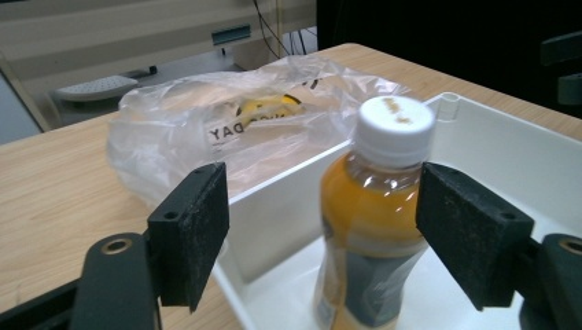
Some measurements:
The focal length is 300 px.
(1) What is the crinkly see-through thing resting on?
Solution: A wooden tabletop
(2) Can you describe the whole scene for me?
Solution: A black gripper is reaching around an orange bottle with a white cap that stands in a white bin. The bin sits on a light wooden table beside a crumpled clear plastic bag. Some cables and a beige panel can be seen in the background.
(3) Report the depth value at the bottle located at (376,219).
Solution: 0.125 meters
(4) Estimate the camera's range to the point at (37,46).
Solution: 1.105 meters
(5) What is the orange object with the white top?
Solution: A bottle
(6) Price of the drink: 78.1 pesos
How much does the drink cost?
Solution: 78.1 pesos
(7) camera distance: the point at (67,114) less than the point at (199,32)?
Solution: no
